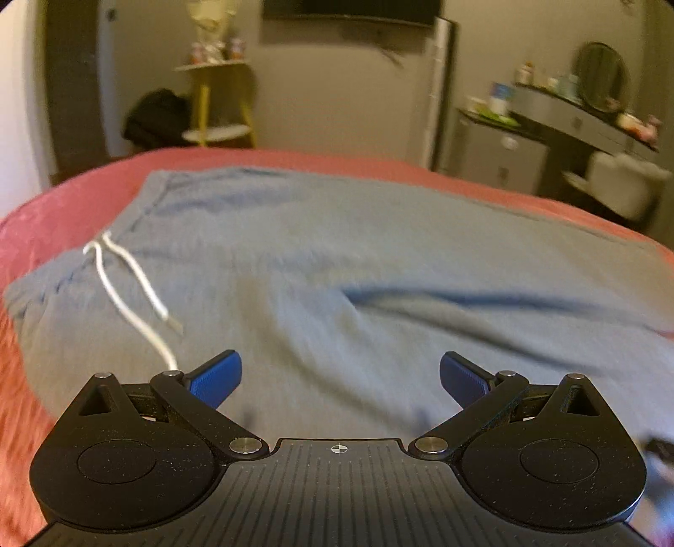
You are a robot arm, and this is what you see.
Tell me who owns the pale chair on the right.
I can't tell from the photo who owns the chair.

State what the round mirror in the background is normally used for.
It is normally used for looking at one's own reflection, such as when grooming.

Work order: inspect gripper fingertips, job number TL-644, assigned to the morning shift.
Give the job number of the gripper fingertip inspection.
The job number is TL-644.

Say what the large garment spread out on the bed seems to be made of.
It seems to be made of soft fabric.

How far away does the spot at pixel (545, 70) sit from the point where this was shot in centimetres? A rough figure will do.
127 cm.

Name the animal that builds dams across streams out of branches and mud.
The beaver

The dark bag at pixel (155, 118) from the white drawstring at pixel (114, 294), distance in centimetres? A rough figure will do.
179 cm.

